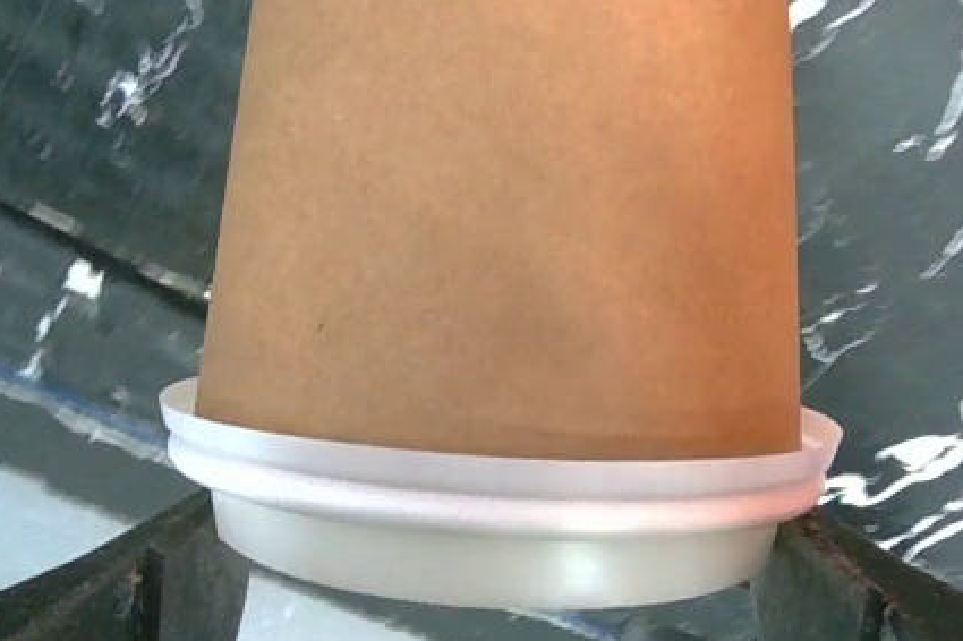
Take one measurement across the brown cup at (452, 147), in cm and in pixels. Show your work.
Real span ≈ 6.8 cm
Opposite edges: (234, 147), (791, 147)
Apparent span = 791 − 234 = 557 px
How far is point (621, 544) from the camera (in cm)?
10.2
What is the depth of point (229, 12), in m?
0.226
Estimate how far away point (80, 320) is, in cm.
30.7
